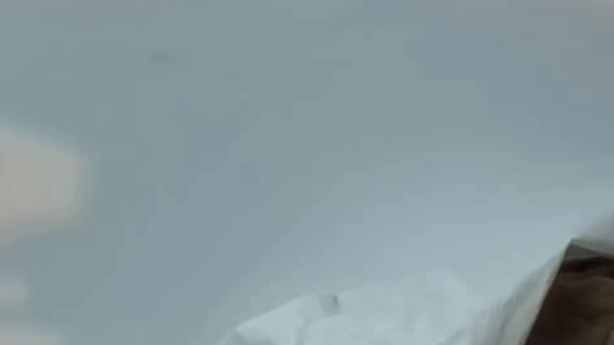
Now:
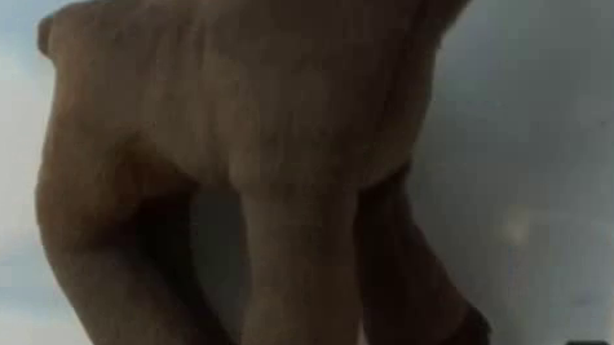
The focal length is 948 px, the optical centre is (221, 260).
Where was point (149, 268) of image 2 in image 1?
moved
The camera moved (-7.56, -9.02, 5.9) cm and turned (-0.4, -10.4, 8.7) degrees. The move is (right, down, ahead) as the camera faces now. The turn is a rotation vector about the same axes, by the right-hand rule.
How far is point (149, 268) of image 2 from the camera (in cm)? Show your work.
Same point in image 1: it moved, so can't triangulate
Depth by eye ~ 23.0 cm
